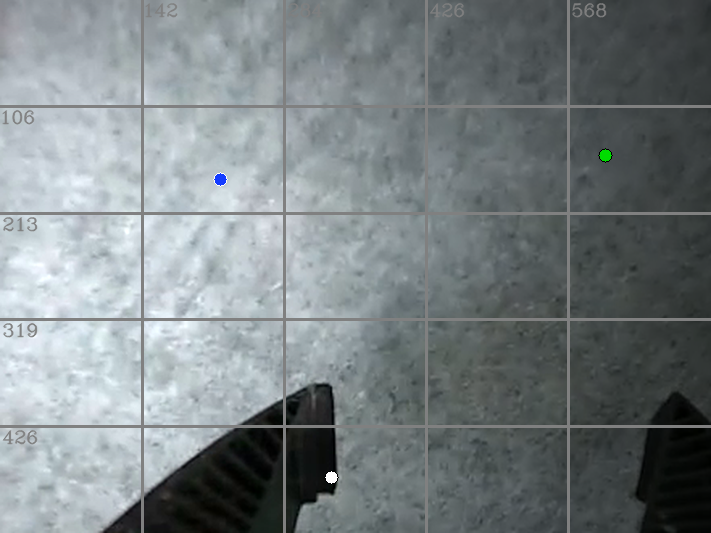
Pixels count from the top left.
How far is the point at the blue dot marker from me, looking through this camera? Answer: Depth: 5.2 inches.
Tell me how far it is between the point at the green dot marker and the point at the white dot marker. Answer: Around 2.9 inches, point to point.
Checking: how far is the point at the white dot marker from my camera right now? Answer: Approximately 4.8 inches.
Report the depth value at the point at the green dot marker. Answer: Close to 5.1 inches.
